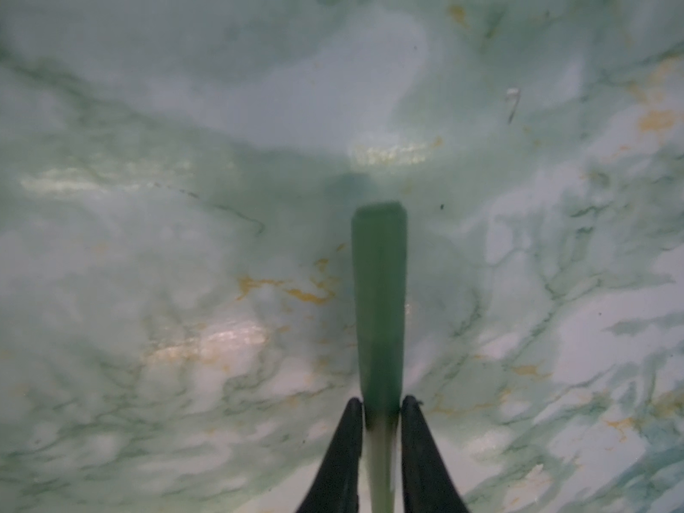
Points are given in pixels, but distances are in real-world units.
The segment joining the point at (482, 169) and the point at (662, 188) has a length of 2.8 in.
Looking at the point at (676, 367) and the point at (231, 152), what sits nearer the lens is the point at (231, 152).
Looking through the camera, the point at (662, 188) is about 3.5 in away.
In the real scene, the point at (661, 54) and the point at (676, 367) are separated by 5.4 in, point to point.
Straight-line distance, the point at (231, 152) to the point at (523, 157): 3.2 in.
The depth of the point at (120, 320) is 3.5 in.
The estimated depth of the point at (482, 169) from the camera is 3.2 in.
